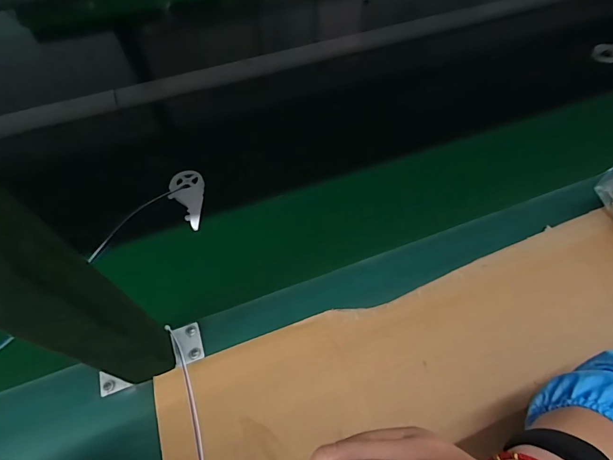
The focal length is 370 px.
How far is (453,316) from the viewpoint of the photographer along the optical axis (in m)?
0.39

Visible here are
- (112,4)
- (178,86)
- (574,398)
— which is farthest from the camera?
(112,4)

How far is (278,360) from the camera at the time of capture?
370mm

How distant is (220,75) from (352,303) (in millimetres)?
508

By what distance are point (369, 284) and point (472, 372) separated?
13.3 centimetres

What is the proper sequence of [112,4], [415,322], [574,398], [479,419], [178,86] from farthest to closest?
1. [112,4]
2. [178,86]
3. [415,322]
4. [479,419]
5. [574,398]

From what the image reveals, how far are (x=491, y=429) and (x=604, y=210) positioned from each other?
0.30 m

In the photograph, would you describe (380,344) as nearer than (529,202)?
Yes

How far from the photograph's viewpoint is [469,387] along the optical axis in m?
0.35

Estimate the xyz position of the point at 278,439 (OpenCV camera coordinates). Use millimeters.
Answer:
(-24, 186, 330)

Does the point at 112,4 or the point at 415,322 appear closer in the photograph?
the point at 415,322

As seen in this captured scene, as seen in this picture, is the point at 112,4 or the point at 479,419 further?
the point at 112,4

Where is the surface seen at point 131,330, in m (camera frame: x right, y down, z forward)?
(-0.137, 0.079, 0.298)

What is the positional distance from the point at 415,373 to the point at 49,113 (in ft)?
2.12

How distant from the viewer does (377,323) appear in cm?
38.6

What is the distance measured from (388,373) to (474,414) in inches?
3.35

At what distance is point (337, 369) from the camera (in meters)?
0.36

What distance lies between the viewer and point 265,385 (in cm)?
35.9

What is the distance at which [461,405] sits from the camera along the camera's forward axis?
339 millimetres

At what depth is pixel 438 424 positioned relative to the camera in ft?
1.09

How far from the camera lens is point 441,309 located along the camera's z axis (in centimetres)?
38.7

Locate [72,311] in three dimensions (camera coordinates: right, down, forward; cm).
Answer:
(-14.2, 5.0, 23.4)

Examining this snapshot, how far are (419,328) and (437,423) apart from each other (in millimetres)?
88
